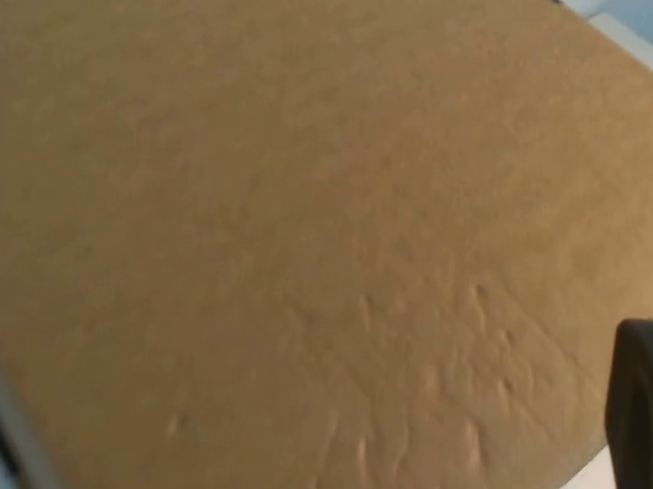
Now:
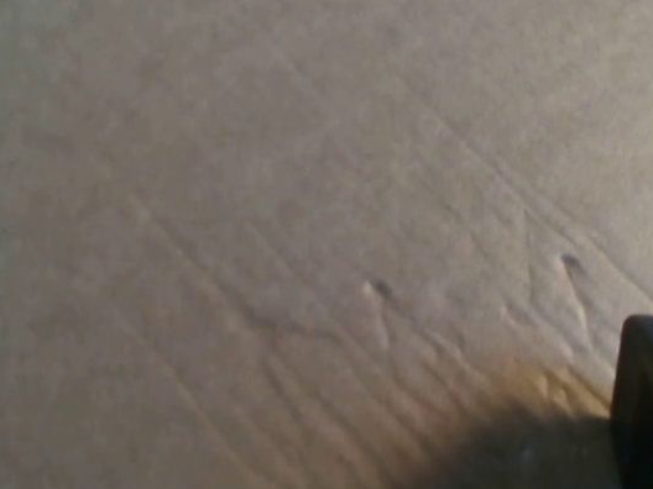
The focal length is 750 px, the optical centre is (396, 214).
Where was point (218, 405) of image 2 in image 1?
[298, 345]
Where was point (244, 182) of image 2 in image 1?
[313, 244]
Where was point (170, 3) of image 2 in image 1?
[278, 153]
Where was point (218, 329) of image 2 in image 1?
[299, 312]
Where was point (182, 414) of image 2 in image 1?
[282, 348]
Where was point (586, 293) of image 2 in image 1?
[488, 303]
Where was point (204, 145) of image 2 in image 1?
[294, 226]
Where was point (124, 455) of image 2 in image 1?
[256, 363]
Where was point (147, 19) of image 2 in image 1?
[266, 162]
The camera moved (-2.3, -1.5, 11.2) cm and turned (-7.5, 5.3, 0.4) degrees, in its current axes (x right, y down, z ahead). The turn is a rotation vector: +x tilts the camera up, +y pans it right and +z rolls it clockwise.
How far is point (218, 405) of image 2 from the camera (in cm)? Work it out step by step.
Match in image 1: (298, 345)
Lens distortion: small
Corrected for the turn = (298, 345) rotated by (7.5, -5.3, -0.4) degrees = (229, 248)
Disparity in y = 248 - 405 = -157 px
Pixels from centre = 248 - 214 = 34 px
Depth = (focal length * move down - pixels from centre * move ahead) / disparity = (750 * (-1.5) - 34 * 11.2) / (-157) = (-1125 - 380.8) / (-157) = -1505.8 / (-157) = 9.6 cm
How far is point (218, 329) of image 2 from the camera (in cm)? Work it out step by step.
Match in image 1: (299, 312)
Lens distortion: small
Corrected for the turn = (299, 312) rotated by (7.5, -5.3, -0.4) degrees = (229, 215)
Disparity in y = 215 - 329 = -114 px
Pixels from centre = 215 - 214 = 1 px
Depth = (focal length * move down - pixels from centre * move ahead) / disparity = (750 * (-1.5) - 1 * 11.2) / (-114) = (-1125 - 11.2) / (-114) = -1136.2 / (-114) = 10.0 cm
